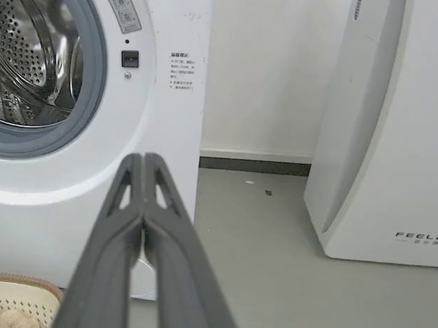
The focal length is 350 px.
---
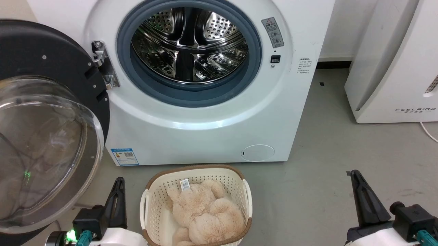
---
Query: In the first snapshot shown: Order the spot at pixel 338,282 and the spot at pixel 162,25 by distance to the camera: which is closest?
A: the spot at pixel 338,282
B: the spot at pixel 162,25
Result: B
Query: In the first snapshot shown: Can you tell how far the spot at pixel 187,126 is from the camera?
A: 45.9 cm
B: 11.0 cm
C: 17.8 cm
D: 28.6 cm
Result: A
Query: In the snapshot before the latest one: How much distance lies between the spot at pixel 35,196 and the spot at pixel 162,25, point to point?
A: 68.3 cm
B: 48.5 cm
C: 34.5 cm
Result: C
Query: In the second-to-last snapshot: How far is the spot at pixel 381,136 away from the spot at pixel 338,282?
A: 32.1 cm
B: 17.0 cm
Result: A
